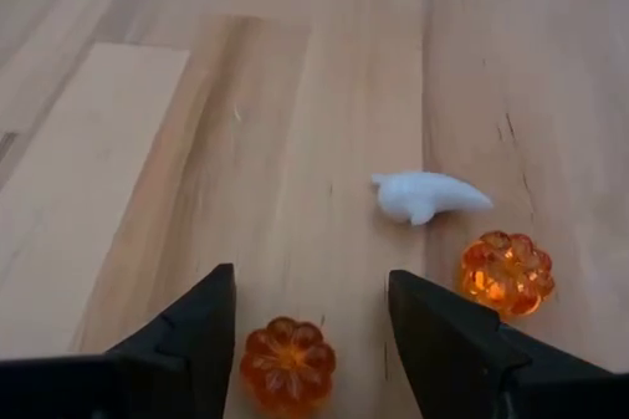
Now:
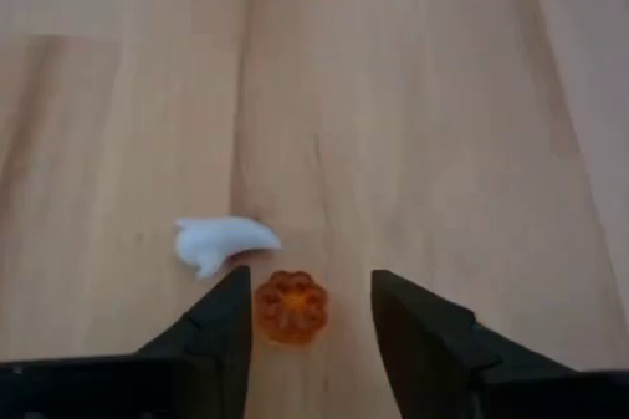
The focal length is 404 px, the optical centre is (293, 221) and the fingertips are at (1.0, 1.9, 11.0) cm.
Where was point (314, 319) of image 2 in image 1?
[541, 281]
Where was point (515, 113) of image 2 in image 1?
out of view
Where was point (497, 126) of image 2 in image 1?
out of view
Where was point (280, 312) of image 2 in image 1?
[498, 273]
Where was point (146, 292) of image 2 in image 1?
[340, 242]
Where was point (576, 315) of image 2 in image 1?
out of view
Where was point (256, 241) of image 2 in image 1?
[466, 199]
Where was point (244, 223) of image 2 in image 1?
[453, 179]
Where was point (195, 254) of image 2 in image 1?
[403, 205]
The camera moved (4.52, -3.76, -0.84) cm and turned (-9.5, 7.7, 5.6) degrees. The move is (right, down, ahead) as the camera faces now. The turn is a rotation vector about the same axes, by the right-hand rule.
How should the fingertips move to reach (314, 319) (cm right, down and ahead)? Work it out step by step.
Same point in image 1: (541, 281)
Lens distortion: small
Corrected for the turn = (541, 281) rotated by (9.5, -7.7, -5.6) degrees = (471, 192)
Disparity in x = 471 − 314 = 157 px
Pixels from centre = 471 − 293 = 178 px
Depth = (focal length × move right − pixels from centre × move ahead) / disparity = (404 × 4.52 − 178 × (-0.84)) / 157 = (1826.08 − (-149.52)) / 157 = 1975.6 / 157 = 12.6 cm
Right of the camera = (x − centre x) × depth / focal length = (314 − 293) × 12.6 / 404 = 0.7 cm
Down from the camera = (y − centre y) × depth / focal length = (319 − 221) × 12.6 / 404 = 3.1 cm
Offset = (right, down, depth) − fingertips = (0.7, 3.1, 12.6) − (1.0, 1.9, 11.0) = (-0.3, 1.2, 1.6) cm
Between the fingers? maybe
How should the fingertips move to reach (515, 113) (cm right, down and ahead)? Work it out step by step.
Same point in image 1: out of view, so can't triangulate
Depth ≈ 16.7 cm
Right of the camera = (x − centre x) × depth / focal length = (515 − 293) × 16.7 / 404 = 9.2 cm
Down from the camera = (y − centre y) × depth / focal length = (113 − 221) × 16.7 / 404 = -4.5 cm
Offset = (right, down, depth) − fingertips = (9.2, -4.5, 16.7) − (1.0, 1.9, 11.0) = (8.2, -6.4, 5.7) cm
Between the fingers? no
